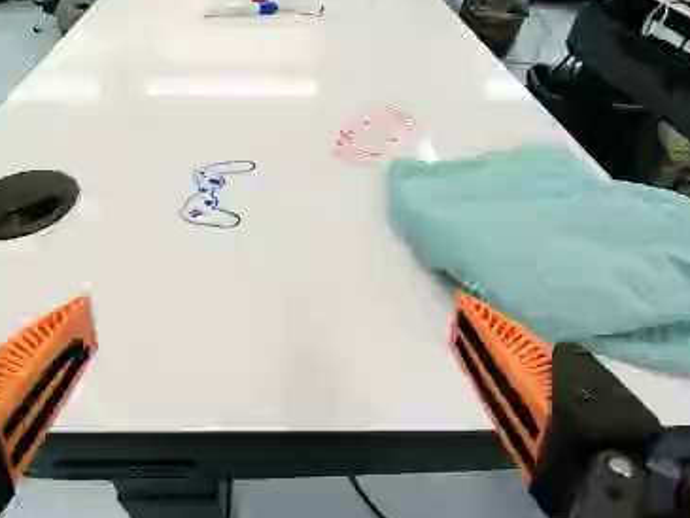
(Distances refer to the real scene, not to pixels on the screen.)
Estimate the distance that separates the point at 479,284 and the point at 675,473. The Euclidean distance from the point at 479,284 to the point at 675,473 measures 16.7 cm.
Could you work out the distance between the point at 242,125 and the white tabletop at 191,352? The Euclidean distance from the point at 242,125 to the white tabletop at 191,352 measures 26.1 cm.
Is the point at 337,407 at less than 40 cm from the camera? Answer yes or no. Yes
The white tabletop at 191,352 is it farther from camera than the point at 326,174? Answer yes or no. No
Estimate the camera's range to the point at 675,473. The point at 675,473 sits 12.8 cm from the camera.
